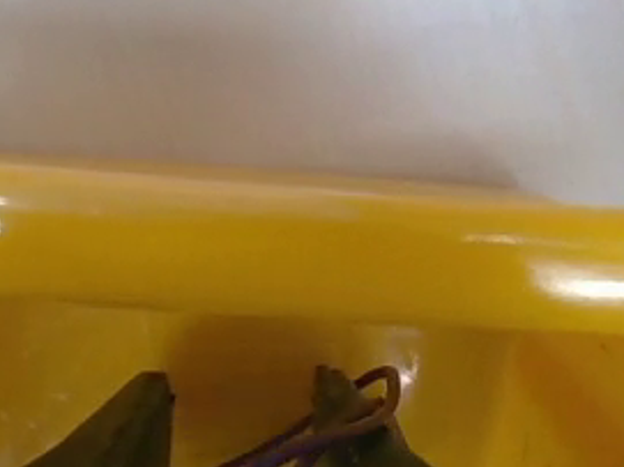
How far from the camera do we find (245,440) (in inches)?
6.17

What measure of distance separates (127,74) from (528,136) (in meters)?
0.066

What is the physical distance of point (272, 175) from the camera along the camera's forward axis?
0.496 feet

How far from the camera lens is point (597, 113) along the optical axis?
15.3cm

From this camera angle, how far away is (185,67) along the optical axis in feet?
0.482

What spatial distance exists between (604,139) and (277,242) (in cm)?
9.6

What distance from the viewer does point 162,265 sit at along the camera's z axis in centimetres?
7.5

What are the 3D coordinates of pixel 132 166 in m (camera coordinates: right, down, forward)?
(-0.029, -0.011, 0.148)

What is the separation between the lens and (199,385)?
15.3 cm

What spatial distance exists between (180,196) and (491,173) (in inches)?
3.50

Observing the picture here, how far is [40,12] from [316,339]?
0.070 meters

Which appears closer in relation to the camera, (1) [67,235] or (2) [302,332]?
(1) [67,235]

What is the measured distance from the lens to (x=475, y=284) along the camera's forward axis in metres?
0.077

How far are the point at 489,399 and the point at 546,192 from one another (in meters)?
0.037

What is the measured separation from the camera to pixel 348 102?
0.492 ft

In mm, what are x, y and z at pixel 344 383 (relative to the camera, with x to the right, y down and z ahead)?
(5, 22, 134)

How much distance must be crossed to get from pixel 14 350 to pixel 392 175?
0.228 ft

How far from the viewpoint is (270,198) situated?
7.5 cm

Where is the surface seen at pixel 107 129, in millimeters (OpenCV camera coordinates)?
(-34, -17, 148)

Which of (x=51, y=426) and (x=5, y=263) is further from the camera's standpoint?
(x=51, y=426)

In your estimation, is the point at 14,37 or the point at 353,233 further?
the point at 14,37
